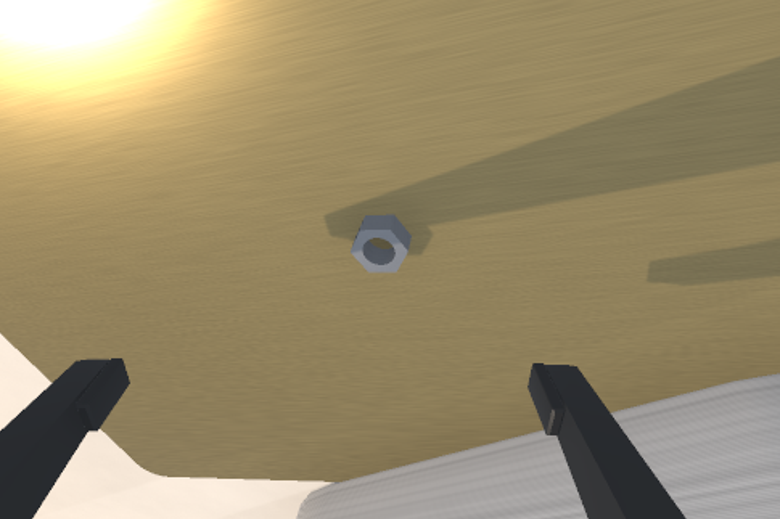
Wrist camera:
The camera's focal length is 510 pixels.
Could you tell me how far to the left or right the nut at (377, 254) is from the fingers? Right 0.4 inches
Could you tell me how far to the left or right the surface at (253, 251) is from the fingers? Left 1.0 inches
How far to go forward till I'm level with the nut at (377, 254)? About 1.4 inches
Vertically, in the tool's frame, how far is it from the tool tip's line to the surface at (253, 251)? Up 0.3 inches
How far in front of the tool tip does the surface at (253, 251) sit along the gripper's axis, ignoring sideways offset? About 1.8 inches
